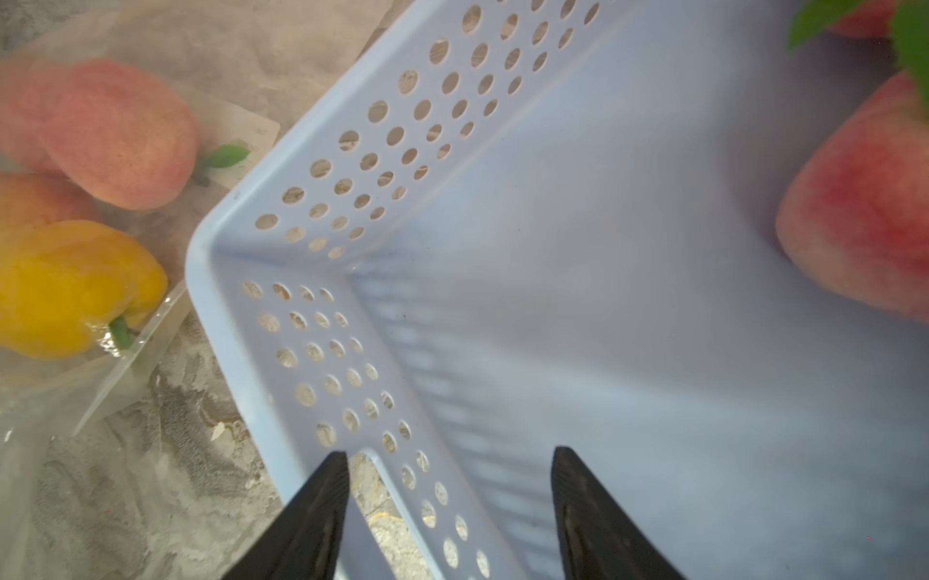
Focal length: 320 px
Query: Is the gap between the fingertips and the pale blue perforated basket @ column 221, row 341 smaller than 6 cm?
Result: Nope
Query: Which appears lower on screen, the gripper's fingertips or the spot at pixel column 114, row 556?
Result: The spot at pixel column 114, row 556
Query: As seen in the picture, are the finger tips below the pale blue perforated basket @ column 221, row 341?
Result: Yep
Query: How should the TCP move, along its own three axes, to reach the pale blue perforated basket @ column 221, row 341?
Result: Left by 7.4 cm, then up by 2.5 cm, then forward by 2.5 cm
